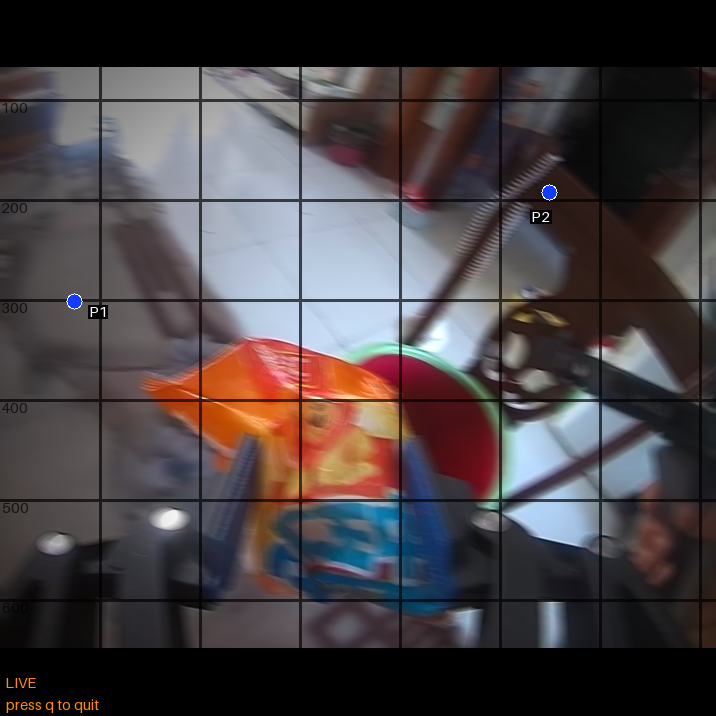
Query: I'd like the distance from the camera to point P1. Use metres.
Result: approx. 0.288 m
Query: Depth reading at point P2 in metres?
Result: approx. 0.467 m
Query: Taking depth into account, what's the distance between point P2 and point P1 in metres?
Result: approx. 0.582 m
